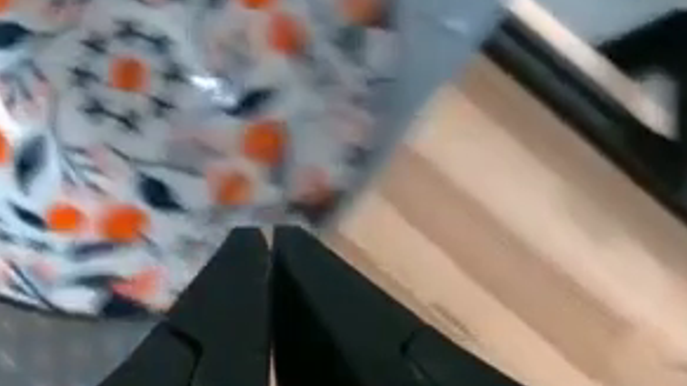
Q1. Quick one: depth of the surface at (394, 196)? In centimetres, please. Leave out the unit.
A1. 40.9

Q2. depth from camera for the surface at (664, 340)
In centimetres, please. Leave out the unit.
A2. 43.5

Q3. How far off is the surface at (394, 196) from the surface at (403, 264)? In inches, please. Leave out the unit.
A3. 1.4

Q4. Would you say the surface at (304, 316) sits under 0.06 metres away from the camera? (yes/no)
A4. No

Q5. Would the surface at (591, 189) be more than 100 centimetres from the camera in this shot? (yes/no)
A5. No

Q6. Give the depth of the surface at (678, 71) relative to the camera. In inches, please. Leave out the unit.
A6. 16.3

